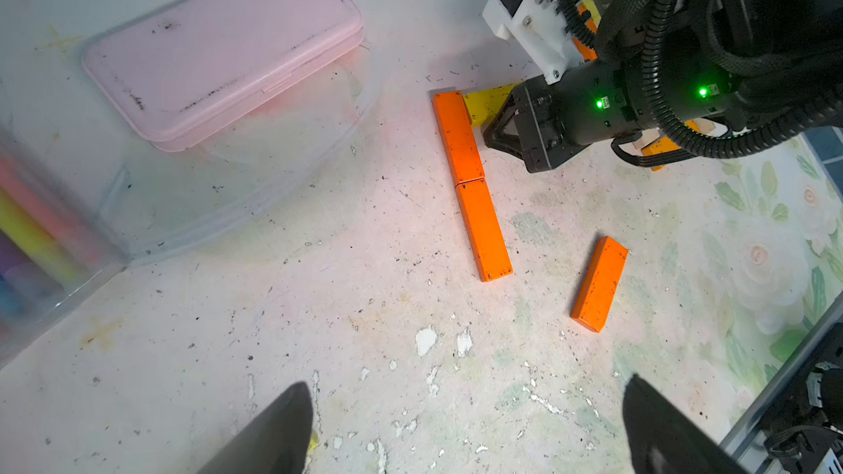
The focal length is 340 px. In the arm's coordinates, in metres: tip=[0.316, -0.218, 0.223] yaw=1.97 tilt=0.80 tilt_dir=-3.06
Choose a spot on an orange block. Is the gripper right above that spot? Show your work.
Orange block: pixel (606, 265)
Going straight down, the gripper lands at: (392, 327)
Offset right in the picture ≈ 0.210 m
Offset up in the picture ≈ 0.050 m
Picture right, in the arm's axes = (cos(yaw), sin(yaw)) = (cos(1.97), sin(1.97)) = (-0.389, 0.921)
Picture up, in the arm's axes = (-sin(yaw), cos(yaw)) = (-0.921, -0.389)
Move = offset right * picture right + offset up * picture up = 0.210 * (-0.389, 0.921) + 0.050 * (-0.921, -0.389) = (-0.128, 0.174) m
Target = tip + move = (0.316, -0.218) + (-0.128, 0.174) = (0.188, -0.044) m
Distance to move = sqrt((-0.128)^2 + 0.174^2) = 0.216 m
Lined up (within 0.02 m)? 0.216 >= 0.02, so no
